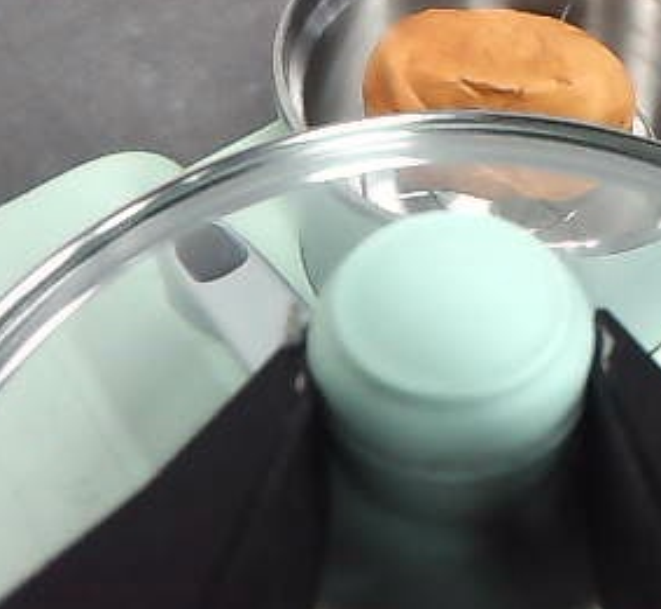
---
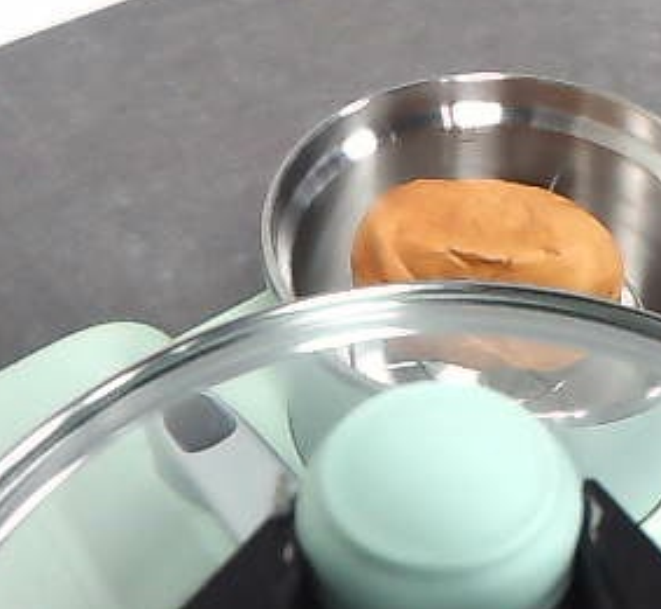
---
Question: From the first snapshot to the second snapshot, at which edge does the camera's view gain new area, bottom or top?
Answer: Top

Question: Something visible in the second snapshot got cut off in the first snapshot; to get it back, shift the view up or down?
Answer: Up

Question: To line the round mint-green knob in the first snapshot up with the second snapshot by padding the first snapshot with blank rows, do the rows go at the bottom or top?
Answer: Top

